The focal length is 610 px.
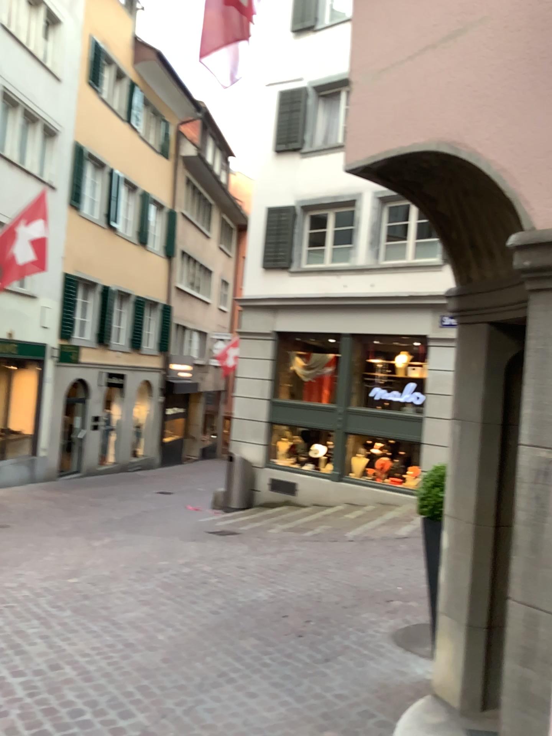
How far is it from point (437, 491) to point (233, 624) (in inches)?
74.5

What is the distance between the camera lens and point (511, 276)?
2.83 metres

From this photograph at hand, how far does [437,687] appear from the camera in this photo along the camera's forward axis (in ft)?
10.6

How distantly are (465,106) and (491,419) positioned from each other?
1.57 meters

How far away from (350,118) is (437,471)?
7.11 feet

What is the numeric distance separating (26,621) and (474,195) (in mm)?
3979

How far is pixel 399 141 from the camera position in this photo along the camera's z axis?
254 cm

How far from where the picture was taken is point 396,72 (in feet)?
8.50

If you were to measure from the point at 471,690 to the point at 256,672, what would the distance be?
135 centimetres

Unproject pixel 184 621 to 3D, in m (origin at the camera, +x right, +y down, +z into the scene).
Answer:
(-0.69, 1.89, 4.54)

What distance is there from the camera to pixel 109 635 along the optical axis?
418 centimetres

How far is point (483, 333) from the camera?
3.19 meters

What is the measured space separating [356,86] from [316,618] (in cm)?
379

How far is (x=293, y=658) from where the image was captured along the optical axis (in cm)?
404

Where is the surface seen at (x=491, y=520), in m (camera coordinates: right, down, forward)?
(1.10, 0.79, 3.15)

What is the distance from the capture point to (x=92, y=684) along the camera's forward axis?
352 centimetres

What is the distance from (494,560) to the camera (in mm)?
3182

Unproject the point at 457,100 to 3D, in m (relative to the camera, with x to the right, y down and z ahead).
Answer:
(0.69, -1.01, 2.35)
